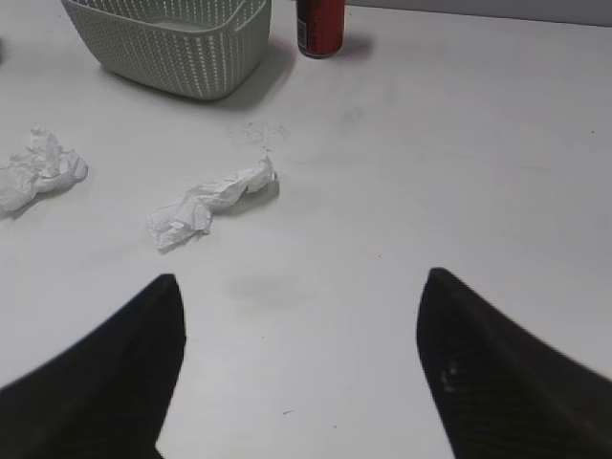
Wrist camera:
[INFO] more distant: the pale green basket seen at 171,42 or the tall red can seen at 318,27: tall red can
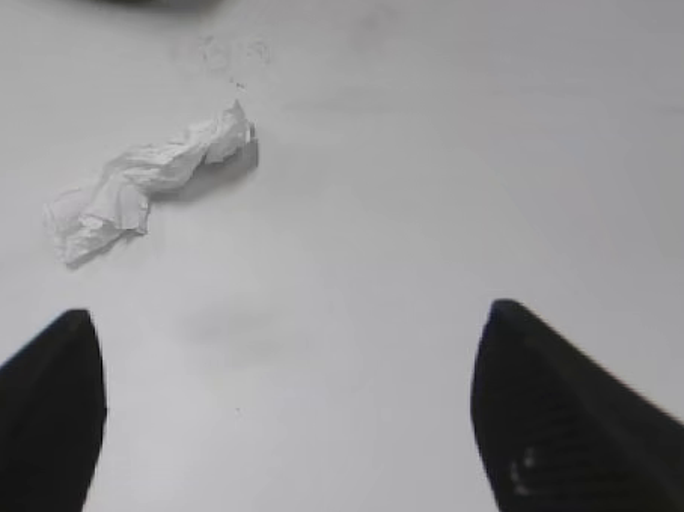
[INFO] more distant: the spot at 564,15 or the spot at 335,392: spot at 564,15
